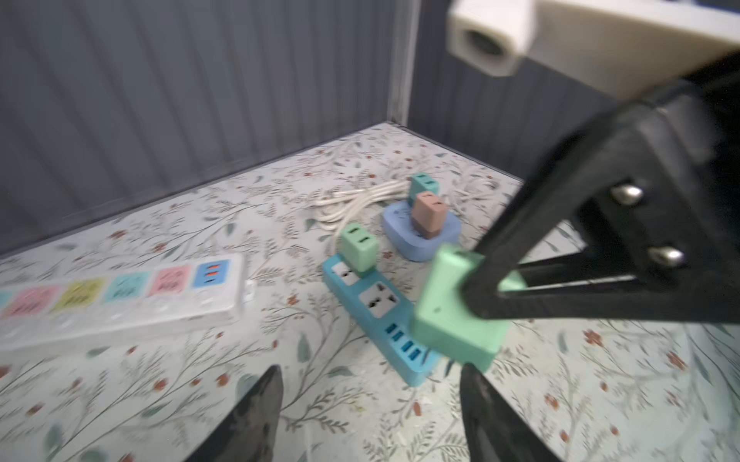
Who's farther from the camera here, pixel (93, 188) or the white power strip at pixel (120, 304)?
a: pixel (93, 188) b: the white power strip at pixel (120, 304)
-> a: pixel (93, 188)
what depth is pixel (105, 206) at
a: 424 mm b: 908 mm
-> a: 424 mm
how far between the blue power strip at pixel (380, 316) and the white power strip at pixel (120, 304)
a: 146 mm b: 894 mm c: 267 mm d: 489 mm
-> c: 267 mm
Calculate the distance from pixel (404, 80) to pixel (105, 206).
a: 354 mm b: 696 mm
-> b: 696 mm
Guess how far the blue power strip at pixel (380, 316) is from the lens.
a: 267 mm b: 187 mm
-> a: 267 mm
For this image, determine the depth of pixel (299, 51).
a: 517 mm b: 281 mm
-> a: 517 mm
